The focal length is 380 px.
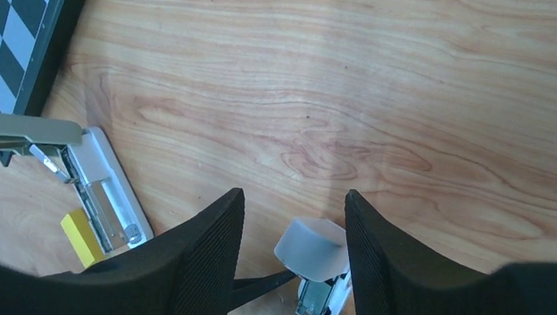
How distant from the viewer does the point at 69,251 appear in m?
0.410

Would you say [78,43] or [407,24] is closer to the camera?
[407,24]

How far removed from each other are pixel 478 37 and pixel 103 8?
24.6cm

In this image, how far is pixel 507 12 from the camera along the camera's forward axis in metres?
0.136

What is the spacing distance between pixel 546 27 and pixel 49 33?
0.304 m

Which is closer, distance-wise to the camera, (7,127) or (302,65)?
(302,65)

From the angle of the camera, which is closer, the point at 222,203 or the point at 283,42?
the point at 222,203

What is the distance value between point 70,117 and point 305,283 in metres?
0.252

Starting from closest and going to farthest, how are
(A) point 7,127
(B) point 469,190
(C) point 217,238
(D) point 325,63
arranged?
1. (C) point 217,238
2. (B) point 469,190
3. (D) point 325,63
4. (A) point 7,127

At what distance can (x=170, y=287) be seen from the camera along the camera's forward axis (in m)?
0.075

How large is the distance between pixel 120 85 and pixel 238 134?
0.113 m

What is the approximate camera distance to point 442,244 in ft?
0.578

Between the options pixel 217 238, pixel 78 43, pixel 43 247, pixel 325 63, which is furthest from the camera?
pixel 43 247

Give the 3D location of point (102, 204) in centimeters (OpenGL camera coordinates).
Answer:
(-13.1, -3.5, -29.8)

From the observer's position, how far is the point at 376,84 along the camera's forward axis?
0.572 ft

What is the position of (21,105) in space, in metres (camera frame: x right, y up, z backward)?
(-0.214, 0.044, -0.336)

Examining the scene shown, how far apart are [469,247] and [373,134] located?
0.068m

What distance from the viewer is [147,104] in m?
0.274

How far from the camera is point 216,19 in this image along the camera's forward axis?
21.9cm

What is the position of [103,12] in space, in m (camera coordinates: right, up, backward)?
(-0.122, 0.102, -0.275)

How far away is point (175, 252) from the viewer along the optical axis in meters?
0.087

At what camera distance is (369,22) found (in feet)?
0.552

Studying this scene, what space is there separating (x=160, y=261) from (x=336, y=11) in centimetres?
14.1
